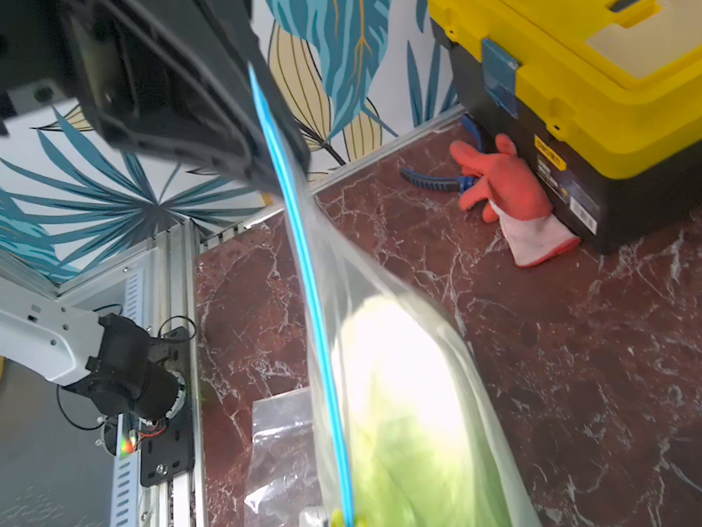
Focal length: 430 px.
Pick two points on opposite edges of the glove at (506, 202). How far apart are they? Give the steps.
Actual size: about 18.2 cm
Edges: (464, 142), (546, 260)
Size in the image = sqrt((546 - 464)^2 + (260 - 142)^2) = 144 px
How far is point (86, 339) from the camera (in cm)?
42.8
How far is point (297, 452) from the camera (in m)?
0.477
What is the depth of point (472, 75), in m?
0.526
